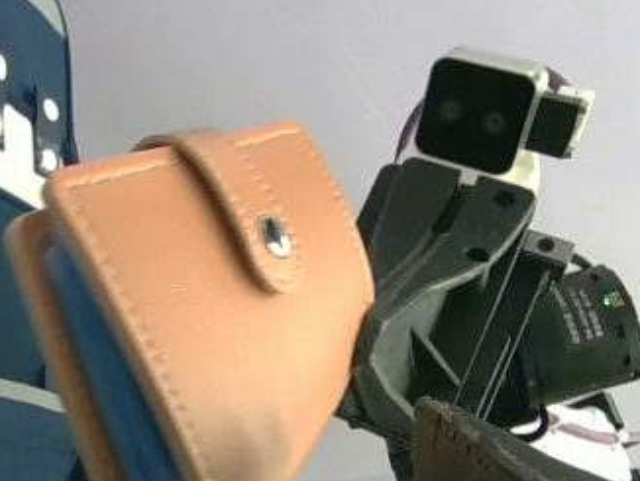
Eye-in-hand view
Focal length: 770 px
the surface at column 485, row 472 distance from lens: 112 mm
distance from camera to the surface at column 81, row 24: 827 mm
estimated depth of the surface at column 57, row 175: 124 mm
